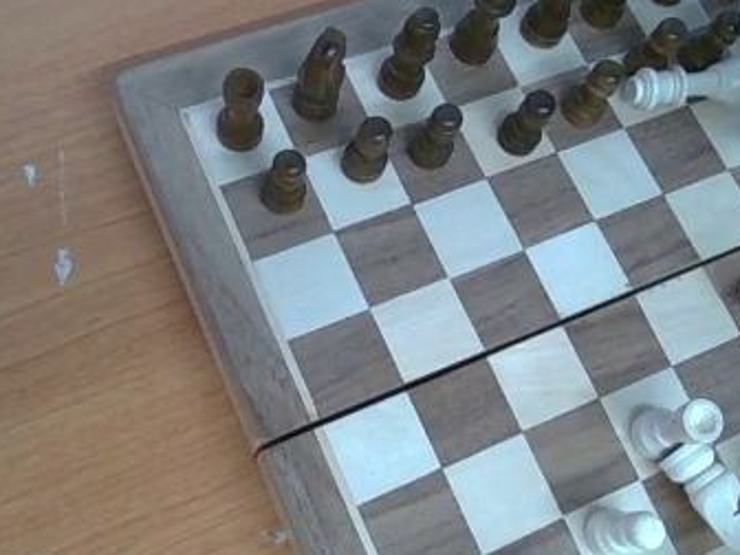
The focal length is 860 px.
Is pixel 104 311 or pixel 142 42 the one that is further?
pixel 142 42

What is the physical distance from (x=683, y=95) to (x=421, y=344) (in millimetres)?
143

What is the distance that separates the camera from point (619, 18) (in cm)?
35.5

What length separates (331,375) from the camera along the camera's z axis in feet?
0.926

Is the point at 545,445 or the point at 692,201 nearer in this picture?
the point at 545,445

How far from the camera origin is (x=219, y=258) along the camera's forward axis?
0.289 meters

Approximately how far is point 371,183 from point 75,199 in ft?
0.357

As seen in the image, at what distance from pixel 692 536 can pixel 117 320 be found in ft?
0.682

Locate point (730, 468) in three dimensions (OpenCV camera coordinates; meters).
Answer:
(0.122, 0.065, 0.299)

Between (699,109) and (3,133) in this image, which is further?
(699,109)

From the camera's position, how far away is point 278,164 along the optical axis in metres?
0.276

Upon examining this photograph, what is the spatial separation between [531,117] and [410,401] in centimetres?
10.7

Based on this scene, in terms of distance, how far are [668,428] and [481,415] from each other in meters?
0.059

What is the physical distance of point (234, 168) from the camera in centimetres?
30.1

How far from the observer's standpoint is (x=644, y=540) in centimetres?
25.8

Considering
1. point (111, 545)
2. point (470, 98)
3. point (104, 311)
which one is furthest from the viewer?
point (470, 98)

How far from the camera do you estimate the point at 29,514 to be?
0.273 meters

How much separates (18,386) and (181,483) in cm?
6.5

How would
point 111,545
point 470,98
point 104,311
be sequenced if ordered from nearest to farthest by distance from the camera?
point 111,545
point 104,311
point 470,98

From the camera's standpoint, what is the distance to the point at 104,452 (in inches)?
11.18

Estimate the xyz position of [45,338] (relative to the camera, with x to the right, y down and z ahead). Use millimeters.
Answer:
(-114, 21, 293)

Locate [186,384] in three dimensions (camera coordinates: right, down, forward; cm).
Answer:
(-6.5, 3.7, 29.7)

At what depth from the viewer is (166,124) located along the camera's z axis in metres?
0.302
